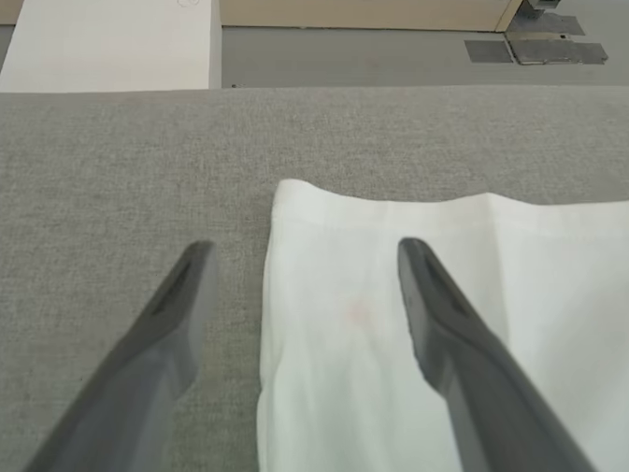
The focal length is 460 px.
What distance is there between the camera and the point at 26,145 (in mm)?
182

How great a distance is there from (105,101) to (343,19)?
22.48 inches

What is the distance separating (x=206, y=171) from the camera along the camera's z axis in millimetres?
182

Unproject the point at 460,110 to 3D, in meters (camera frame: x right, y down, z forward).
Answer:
(0.067, -0.059, 0.217)

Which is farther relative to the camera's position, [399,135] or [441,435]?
[399,135]

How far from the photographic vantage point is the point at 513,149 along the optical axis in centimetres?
20.5

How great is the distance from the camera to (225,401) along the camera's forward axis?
14.2cm

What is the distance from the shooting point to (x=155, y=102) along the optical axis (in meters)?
0.208

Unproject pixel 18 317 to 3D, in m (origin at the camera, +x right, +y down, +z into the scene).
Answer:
(-0.098, 0.027, 0.146)

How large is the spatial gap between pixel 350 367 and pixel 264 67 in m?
0.596

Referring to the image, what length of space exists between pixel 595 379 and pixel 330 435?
91 mm

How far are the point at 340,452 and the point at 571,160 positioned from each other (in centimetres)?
15.7

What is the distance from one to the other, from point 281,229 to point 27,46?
0.458m

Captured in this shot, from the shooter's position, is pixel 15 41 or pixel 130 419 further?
pixel 15 41

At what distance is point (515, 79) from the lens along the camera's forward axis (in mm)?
699

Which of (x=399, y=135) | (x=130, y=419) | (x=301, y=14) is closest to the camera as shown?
(x=130, y=419)

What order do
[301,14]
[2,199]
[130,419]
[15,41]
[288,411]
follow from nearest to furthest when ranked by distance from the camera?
[130,419] < [288,411] < [2,199] < [15,41] < [301,14]

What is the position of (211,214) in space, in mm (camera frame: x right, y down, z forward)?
(-39, -9, 172)

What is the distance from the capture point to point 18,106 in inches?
7.72

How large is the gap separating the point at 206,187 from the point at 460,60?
25.39 inches

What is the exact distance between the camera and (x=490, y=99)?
225mm

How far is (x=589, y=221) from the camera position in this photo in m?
0.187

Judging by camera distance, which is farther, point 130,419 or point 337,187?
point 337,187
